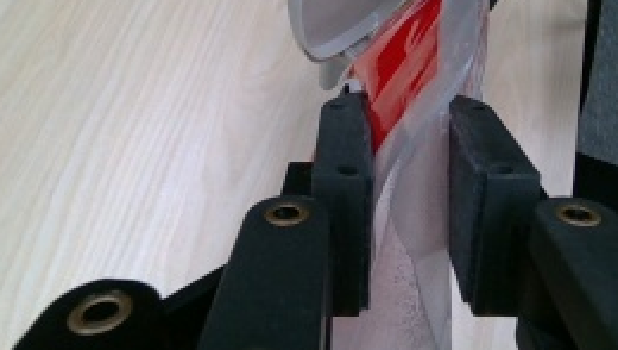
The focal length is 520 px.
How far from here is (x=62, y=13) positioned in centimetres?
44.6

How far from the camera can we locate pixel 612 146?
1.003 meters

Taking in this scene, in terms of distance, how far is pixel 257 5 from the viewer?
0.438 meters

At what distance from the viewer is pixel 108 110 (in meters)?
0.410

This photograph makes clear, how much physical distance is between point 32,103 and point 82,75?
0.135 ft

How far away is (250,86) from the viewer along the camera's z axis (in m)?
0.410

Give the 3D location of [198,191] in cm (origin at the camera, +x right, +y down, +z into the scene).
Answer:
(-7.7, 1.1, 38.2)

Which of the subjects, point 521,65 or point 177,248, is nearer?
point 177,248

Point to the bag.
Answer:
(412, 103)

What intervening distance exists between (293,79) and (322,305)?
36.1 cm

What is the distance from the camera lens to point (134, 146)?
39.8cm

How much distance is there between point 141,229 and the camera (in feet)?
1.231

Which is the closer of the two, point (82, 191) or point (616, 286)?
point (616, 286)

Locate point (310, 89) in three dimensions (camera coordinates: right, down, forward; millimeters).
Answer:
(2, -68, 406)

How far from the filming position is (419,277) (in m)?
0.101

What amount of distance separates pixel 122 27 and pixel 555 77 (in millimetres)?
358

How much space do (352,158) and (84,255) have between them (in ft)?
1.074

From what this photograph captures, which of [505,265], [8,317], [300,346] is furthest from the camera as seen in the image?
[8,317]
